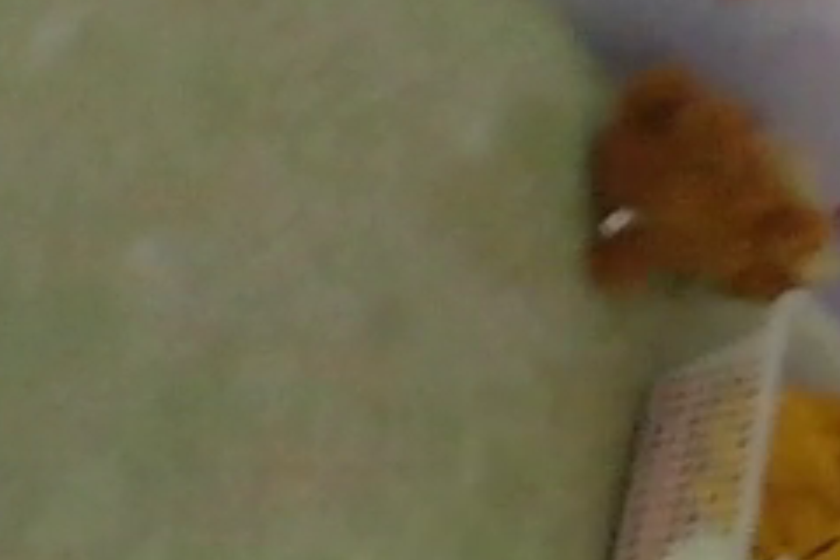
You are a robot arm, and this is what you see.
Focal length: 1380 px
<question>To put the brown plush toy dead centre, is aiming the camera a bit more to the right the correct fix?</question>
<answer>yes</answer>
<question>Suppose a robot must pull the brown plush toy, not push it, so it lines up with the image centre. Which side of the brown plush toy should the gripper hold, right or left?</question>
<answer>left</answer>
